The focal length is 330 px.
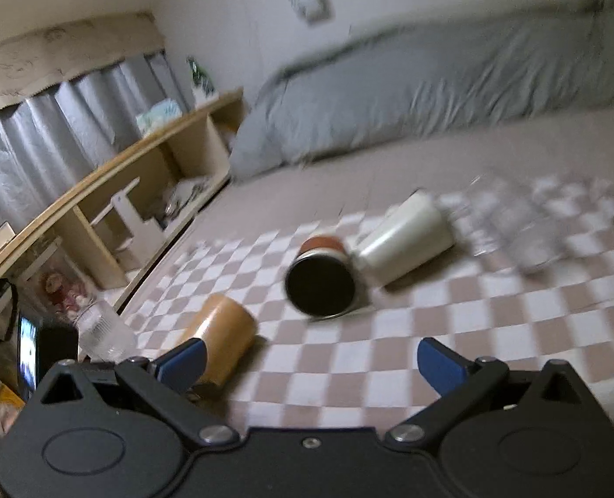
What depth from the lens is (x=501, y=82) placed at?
2.640ft

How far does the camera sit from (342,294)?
35.8 cm

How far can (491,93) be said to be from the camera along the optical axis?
820mm

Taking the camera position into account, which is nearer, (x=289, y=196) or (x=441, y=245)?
(x=441, y=245)

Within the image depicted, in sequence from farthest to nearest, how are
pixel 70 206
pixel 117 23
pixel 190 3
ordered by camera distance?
pixel 190 3, pixel 117 23, pixel 70 206

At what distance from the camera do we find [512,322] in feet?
0.853

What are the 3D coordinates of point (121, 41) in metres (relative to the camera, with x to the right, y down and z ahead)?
(-0.842, -0.942, 1.074)

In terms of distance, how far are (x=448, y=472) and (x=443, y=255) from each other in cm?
36.6

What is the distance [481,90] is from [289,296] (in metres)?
0.917

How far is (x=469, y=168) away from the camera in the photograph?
0.678 m

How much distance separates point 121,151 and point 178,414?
1.373m

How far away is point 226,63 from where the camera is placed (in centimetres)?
134.3

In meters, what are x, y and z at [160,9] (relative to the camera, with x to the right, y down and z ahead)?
(-0.757, -1.230, 1.209)

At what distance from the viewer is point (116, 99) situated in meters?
1.126

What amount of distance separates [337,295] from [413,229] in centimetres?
11.2

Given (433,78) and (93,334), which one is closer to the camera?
(93,334)

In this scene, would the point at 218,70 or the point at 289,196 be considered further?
the point at 218,70

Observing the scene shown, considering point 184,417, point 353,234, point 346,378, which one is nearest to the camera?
point 184,417

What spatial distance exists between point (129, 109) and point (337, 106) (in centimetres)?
91.1

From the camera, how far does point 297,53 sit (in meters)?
1.255

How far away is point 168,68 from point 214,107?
1.708ft

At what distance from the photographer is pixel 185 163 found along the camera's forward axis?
4.346 feet

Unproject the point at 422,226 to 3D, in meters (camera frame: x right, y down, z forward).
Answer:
(0.127, -0.026, 0.344)
